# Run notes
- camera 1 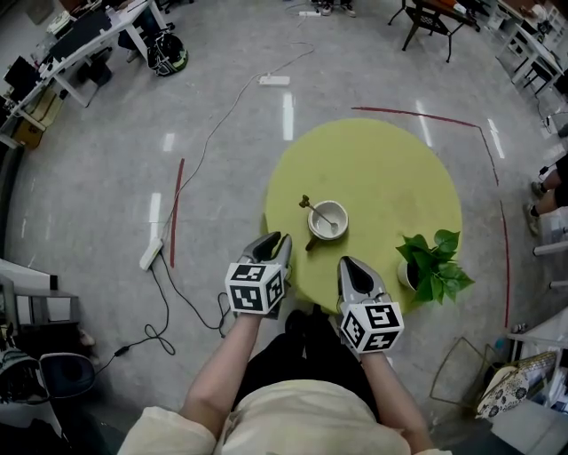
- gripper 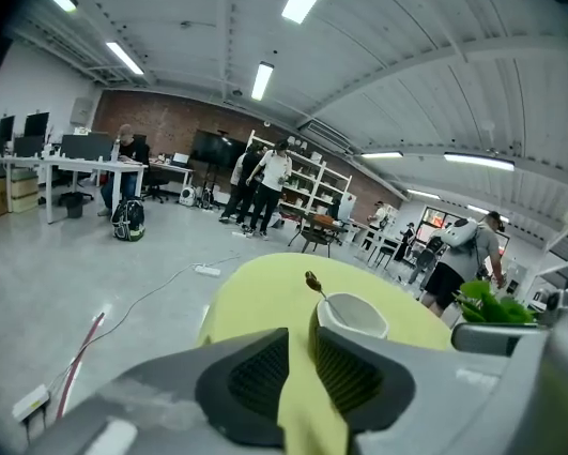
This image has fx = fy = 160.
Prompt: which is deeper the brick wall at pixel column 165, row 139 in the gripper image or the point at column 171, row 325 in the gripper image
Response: The brick wall at pixel column 165, row 139 in the gripper image sits farther back.

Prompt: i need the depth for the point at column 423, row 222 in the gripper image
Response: It's about 450 cm away.

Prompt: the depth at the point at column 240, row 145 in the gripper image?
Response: I'd say 373 cm.

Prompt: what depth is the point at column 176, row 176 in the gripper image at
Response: It's roughly 370 cm from the lens.

